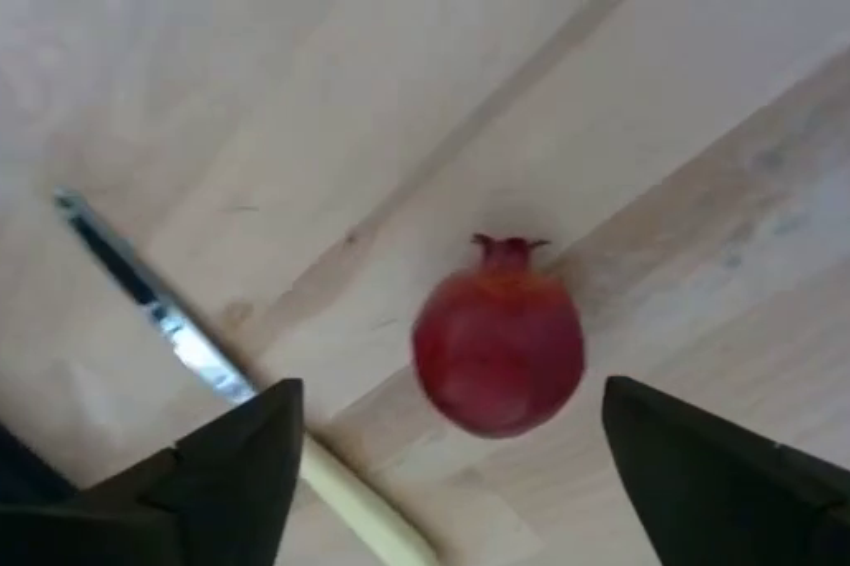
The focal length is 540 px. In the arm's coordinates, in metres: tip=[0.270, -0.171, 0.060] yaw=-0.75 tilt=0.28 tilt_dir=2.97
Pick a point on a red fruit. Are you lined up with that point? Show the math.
Red fruit: at (499, 340)
Spot straight below the gripper: (474, 305)
Offset right in the picture ≈ 0.007 m
Offset up in the picture ≈ -0.007 m
Picture right, in the arm's axes = (cos(yaw), sin(yaw)) = (cos(-0.75), sin(-0.75)) = (0.732, -0.682)
Picture up, in the arm's axes = (-sin(yaw), cos(yaw)) = (0.682, 0.732)
Move = offset right · picture right + offset up · picture up = 0.007 · (0.732, -0.682) + (-0.007) · (0.682, 0.732) = (0.000, -0.010) m
New position = tip + move = (0.270, -0.171) + (0.000, -0.010) = (0.270, -0.181) m
Length of the move = √(0.000² + (-0.010)²) = 0.010 m
Lined up (within 0.02 m)? 0.010 < 0.02, so yes
